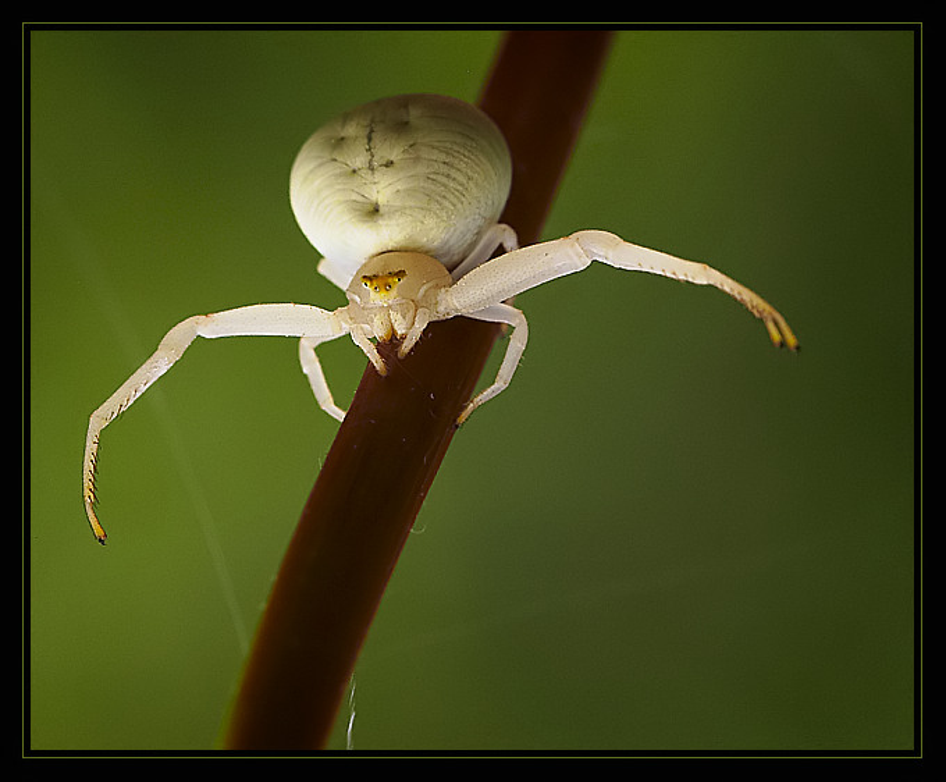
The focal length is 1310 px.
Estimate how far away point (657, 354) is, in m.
0.053
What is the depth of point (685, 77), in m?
0.056
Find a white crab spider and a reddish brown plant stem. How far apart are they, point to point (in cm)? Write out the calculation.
White crab spider: at (411, 251), depth ≈ 4.6 cm
Reddish brown plant stem: at (398, 432), depth ≈ 3.7 cm
Difference in the image plane ≈ 0.6 cm
Depth difference = 4.6 - 3.7 = 0.9 cm
Total distance = √(difference in the image plane² + depth difference²) = √(0.6² + 0.9²) = 1.1 cm
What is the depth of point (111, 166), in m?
0.054
